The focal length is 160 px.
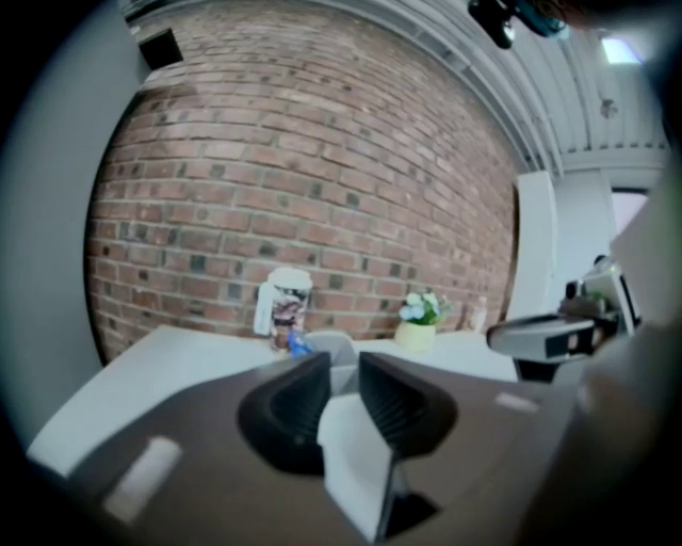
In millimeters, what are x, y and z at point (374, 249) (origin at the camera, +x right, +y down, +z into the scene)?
(94, -70, 457)

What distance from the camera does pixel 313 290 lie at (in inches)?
16.26

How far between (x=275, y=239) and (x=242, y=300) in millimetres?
170

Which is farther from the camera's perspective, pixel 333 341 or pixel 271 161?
pixel 271 161

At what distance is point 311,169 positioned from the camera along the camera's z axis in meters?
0.368

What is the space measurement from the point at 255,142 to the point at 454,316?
0.979 m

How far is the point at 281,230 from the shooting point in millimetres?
367

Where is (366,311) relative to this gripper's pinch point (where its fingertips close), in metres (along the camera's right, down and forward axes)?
(0.064, 0.065, 0.365)

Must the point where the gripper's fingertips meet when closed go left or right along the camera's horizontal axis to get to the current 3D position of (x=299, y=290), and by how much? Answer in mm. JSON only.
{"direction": "left", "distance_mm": 89}

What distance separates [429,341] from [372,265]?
0.973ft

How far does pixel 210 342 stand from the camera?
0.285 meters

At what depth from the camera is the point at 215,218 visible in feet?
1.016

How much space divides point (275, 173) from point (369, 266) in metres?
0.351

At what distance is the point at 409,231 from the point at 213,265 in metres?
0.565

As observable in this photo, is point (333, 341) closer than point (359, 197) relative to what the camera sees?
Yes

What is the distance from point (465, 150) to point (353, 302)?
91.7cm

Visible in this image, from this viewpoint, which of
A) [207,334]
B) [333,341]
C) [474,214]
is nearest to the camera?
[333,341]

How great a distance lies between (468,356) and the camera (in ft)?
1.309

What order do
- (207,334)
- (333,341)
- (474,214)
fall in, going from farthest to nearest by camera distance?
(474,214), (207,334), (333,341)

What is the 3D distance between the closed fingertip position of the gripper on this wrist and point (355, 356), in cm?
17.0

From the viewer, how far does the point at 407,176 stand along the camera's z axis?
0.466 meters

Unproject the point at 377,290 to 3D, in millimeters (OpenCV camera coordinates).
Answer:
(108, 54, 480)

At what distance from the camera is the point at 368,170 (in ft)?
1.372

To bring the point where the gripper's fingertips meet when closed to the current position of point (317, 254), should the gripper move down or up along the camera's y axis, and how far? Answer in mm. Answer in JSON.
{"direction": "up", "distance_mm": 101}

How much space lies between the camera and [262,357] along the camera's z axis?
11.55 inches

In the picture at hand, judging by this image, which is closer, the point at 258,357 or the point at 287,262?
the point at 258,357

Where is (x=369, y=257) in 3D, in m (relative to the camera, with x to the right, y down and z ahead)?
(0.078, -0.044, 0.455)
